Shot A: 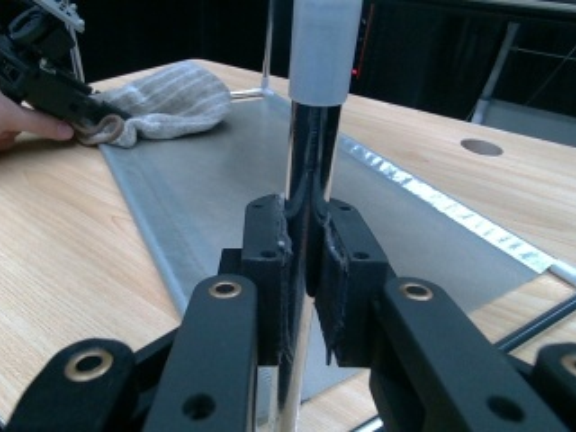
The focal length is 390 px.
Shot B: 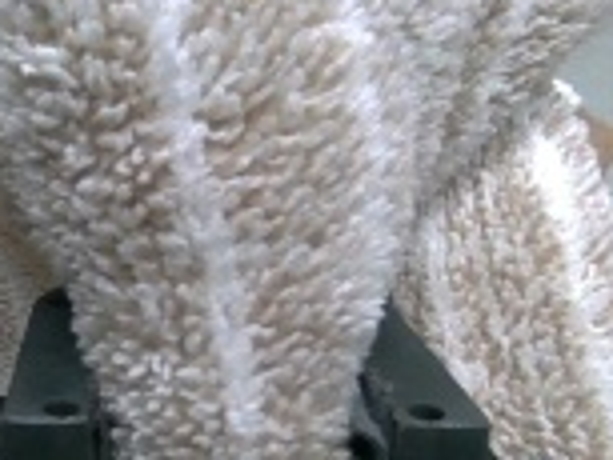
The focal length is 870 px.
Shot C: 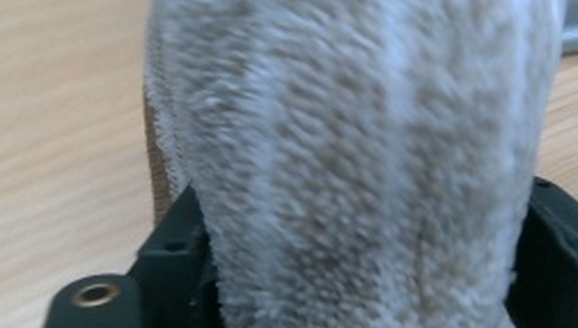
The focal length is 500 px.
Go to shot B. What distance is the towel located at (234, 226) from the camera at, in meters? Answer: 0.081 m or so.
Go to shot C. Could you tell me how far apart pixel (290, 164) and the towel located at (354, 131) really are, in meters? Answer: approx 0.009 m
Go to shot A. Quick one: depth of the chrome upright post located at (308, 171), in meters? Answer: That's 0.087 m.
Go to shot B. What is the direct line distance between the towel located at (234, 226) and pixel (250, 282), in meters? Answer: I get 0.006 m.
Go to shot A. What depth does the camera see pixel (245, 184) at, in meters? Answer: Depth: 0.373 m.
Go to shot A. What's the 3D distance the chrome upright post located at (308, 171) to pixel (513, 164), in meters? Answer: About 0.458 m.
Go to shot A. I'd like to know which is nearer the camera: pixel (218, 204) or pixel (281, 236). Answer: Pixel (281, 236) is closer.
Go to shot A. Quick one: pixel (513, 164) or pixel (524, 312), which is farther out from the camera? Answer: The more distant is pixel (513, 164).
